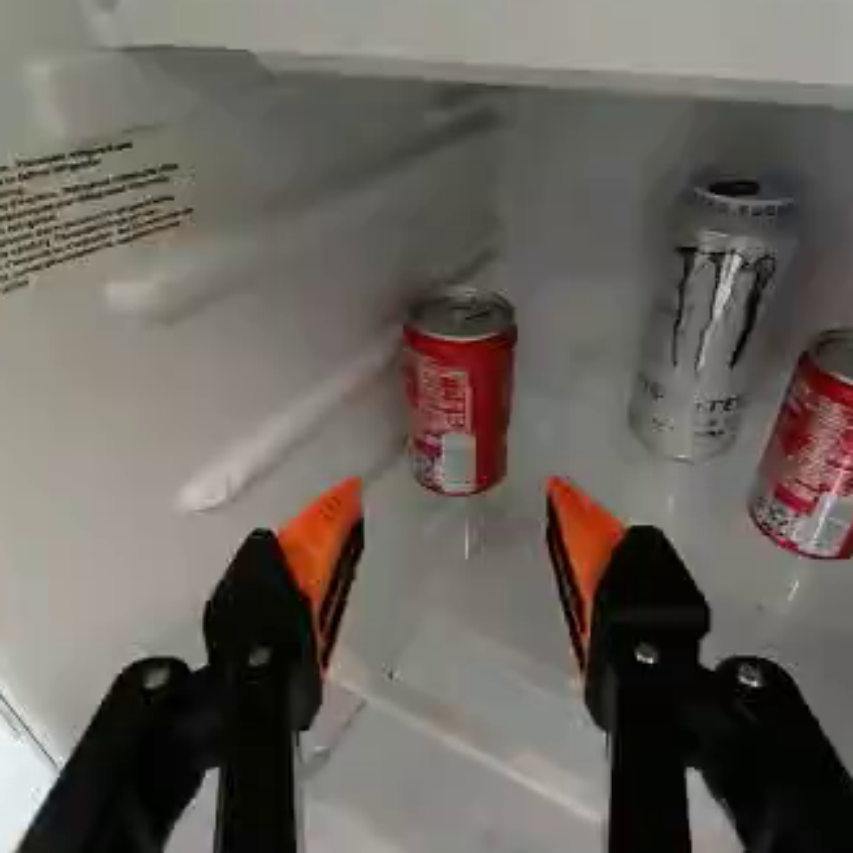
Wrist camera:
To grasp the red can at (x=456, y=396), what opening width is needed?
[1] 0.052 m
[2] 0.097 m
[3] 0.182 m

[1]

What's the end-to-end length of the red can at (x=456, y=396)?
[1] 0.012 m
[2] 0.025 m
[3] 0.052 m
[4] 0.110 m

[4]

Determine the distance from the red can at (x=456, y=396) to the white ledge.
[1] 0.130 m
[2] 0.218 m
[3] 0.078 m

[2]

Tell me the distance from the viewpoint to the white ledge.
[1] 0.034 m
[2] 0.058 m
[3] 0.020 m
[4] 0.099 m

[4]

How far from the camera would you say the taller silver can at (x=711, y=323) is?
[1] 0.159 m
[2] 0.313 m

[2]

